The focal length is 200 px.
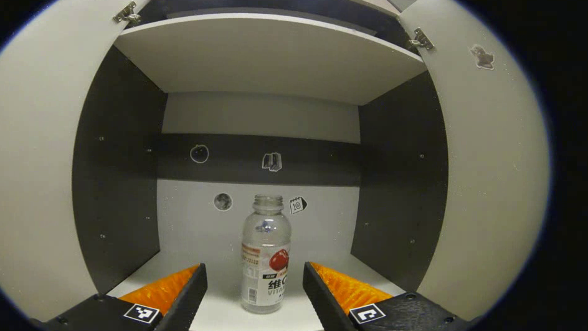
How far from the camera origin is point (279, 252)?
21.8 centimetres

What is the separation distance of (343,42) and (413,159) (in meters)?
0.24

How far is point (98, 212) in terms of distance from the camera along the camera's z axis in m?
0.16

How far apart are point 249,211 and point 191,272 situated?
29.7cm

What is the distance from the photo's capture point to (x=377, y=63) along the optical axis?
0.28 m

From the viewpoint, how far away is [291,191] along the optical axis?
0.44 m

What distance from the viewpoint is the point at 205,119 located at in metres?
0.40

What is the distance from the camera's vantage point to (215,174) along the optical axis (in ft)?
1.29

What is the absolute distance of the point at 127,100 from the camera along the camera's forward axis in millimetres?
223

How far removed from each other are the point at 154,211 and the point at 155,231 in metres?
0.06

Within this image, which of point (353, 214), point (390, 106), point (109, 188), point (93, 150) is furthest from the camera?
point (353, 214)

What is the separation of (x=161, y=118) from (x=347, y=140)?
44.7 centimetres

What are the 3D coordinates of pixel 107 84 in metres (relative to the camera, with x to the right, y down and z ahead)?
(-0.247, -0.139, 0.161)

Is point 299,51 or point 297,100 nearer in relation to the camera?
point 299,51

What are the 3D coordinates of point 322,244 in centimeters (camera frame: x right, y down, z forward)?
(7.8, 21.8, 45.3)

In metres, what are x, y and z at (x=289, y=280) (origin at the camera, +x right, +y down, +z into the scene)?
(0.001, 0.253, 0.332)

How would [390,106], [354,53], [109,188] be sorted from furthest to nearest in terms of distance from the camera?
[390,106] > [354,53] > [109,188]

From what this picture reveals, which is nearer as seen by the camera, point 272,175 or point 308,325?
point 308,325

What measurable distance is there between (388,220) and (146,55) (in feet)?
1.81

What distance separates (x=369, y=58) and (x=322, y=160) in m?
0.27

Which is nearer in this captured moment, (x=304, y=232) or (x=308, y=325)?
(x=308, y=325)

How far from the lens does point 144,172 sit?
308 millimetres

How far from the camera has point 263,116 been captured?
1.413 feet
